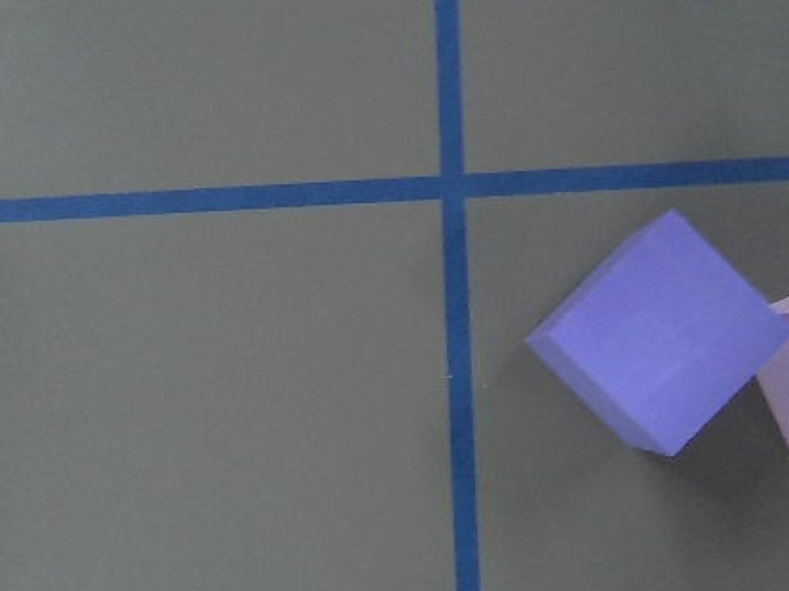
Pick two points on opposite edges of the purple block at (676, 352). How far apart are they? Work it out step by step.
Physical span ≈ 6.2 cm
Edge pixels: (595, 271), (725, 400)
Apparent span = √((725 − 595)² + (400 − 271)²) = 183 px
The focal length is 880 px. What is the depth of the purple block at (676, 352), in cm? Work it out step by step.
Depth = focal length × physical span / apparent span = 880 × 6.2 / 183 = 29.8 cm
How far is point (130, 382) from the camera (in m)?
0.376
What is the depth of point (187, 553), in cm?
37.2
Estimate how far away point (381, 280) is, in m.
0.372
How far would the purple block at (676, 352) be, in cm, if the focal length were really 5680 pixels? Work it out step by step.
Depth = focal length × physical span / apparent span = 5680 × 6.2 / 183 = 192.4 cm
